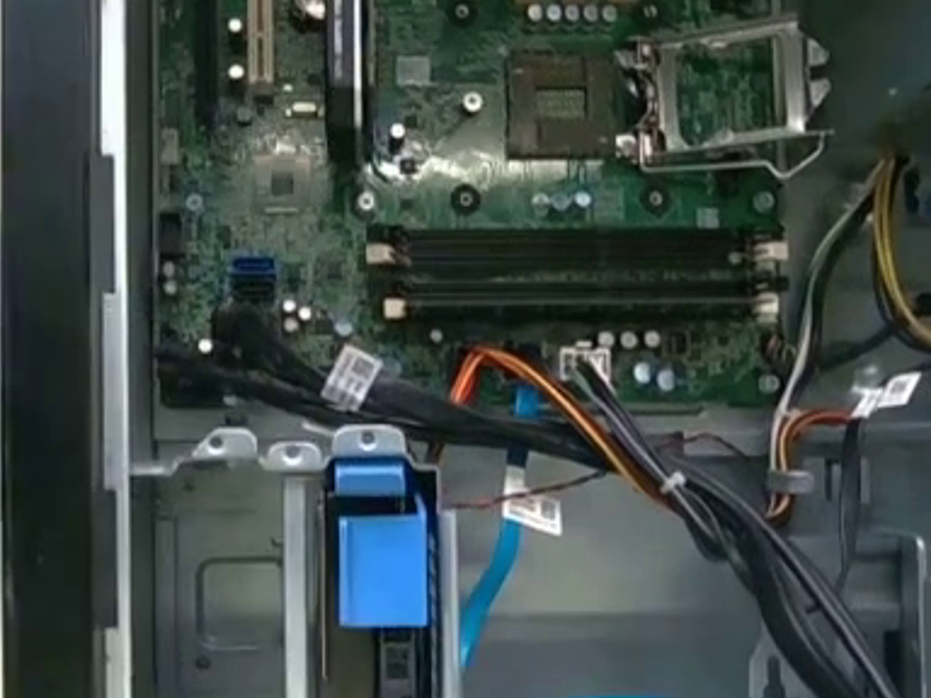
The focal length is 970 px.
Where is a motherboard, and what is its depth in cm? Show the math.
Pixel: (478, 59)
Endpoints: (162, 112), (802, 116)
Size in the image = sqrt((802 - 162)^2 + (116 - 112)^2) = 640 px
Real size ≈ 24.2 cm
Depth = focal length * real size / size in the image = 970 * 24.2 / 640 = 36.7 cm
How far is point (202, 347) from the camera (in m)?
0.36
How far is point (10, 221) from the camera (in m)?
0.21
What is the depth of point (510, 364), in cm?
33.6
